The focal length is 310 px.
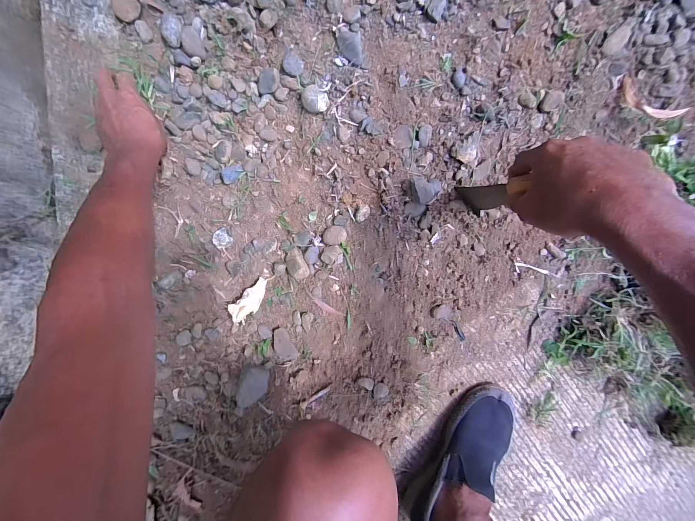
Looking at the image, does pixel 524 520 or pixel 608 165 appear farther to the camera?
pixel 524 520

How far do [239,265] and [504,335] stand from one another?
475 millimetres

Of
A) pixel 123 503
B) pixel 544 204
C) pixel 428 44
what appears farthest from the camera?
pixel 428 44

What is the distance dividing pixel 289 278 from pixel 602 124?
0.580 metres

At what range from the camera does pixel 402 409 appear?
0.520 m

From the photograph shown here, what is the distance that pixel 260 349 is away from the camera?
1.684ft

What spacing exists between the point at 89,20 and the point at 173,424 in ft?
2.172

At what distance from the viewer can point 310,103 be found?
48.7 cm

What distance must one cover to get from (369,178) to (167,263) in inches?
14.36

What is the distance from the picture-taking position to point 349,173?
507 millimetres

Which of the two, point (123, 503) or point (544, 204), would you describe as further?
point (544, 204)

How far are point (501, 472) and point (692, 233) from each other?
1.796 feet

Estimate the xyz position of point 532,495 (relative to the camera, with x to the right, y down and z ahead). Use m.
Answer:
(0.340, 0.433, 0.566)

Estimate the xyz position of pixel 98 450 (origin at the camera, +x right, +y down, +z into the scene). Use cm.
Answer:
(-14.0, 10.7, 17.3)

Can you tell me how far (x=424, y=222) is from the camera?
20.06 inches

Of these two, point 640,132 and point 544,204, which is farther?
point 640,132

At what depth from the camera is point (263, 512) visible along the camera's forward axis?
9.41 inches

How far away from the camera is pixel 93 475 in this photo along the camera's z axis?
0.537 feet

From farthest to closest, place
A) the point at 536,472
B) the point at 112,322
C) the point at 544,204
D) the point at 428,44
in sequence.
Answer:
the point at 536,472 → the point at 428,44 → the point at 544,204 → the point at 112,322

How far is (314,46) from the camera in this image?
49.6 centimetres

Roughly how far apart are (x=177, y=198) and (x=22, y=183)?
21.88 inches

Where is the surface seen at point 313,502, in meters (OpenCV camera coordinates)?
(-0.026, 0.180, 0.229)

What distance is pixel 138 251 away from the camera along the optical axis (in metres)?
0.297
